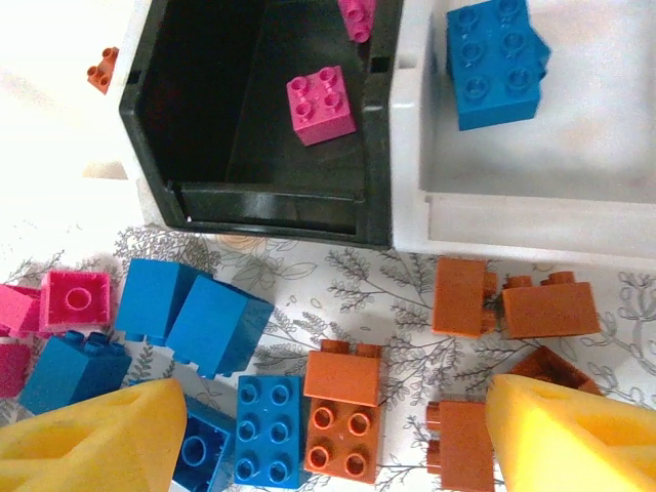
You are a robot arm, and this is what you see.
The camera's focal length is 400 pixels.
Prompt: To slide the orange brick seen at [463, 282] away from the blue brick seen at [76, 369], which way do I push it, right or left, from the camera's view? Answer in JSON.
Response: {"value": "right"}

Prompt: Reading the picture as a north-up map, is the orange brick seen at [463, 282] further south than the magenta brick seen at [320, 108]? Answer in JSON.
Response: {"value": "yes"}

Prompt: Is the gripper's left side, from the camera's view, the side facing the orange brick seen at [463, 282]? Answer in JSON.
Response: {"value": "no"}

Prompt: Suppose the robot wants the blue brick seen at [76, 369] to leave its view as fast as possible. Should it rotate the camera left or right? Answer in JSON.
Response: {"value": "right"}

